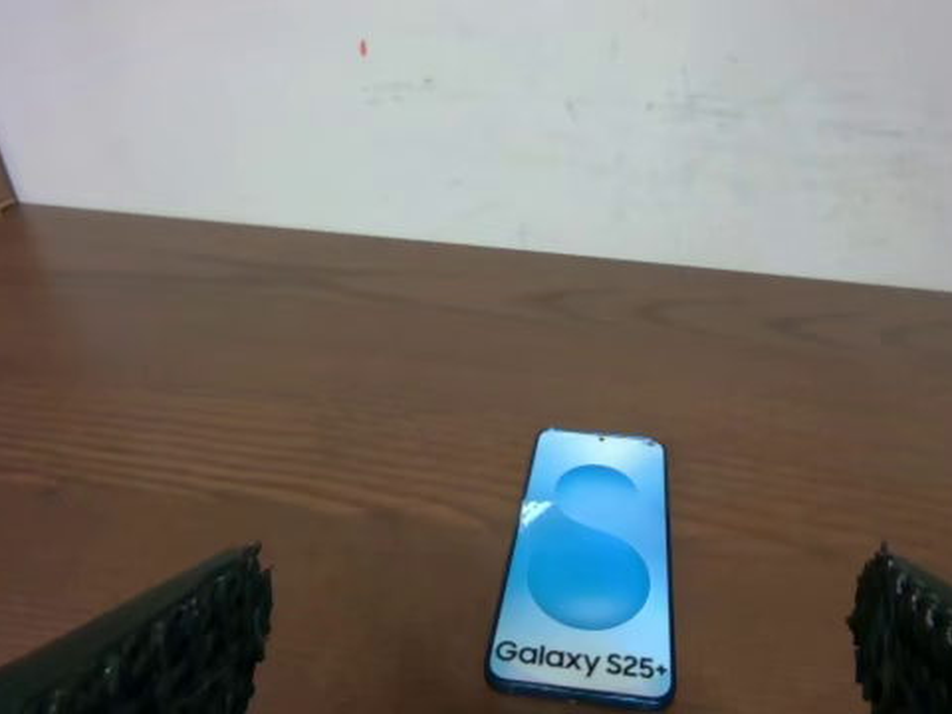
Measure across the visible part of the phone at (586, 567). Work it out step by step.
Physical span ≈ 7.5 cm
Edge pixels: (507, 560), (671, 575)
Span in the image = sqrt((671 - 507)^2 + (575 - 560)^2) = 165 px
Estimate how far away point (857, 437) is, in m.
0.407
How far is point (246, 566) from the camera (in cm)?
9.0
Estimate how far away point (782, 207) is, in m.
0.588
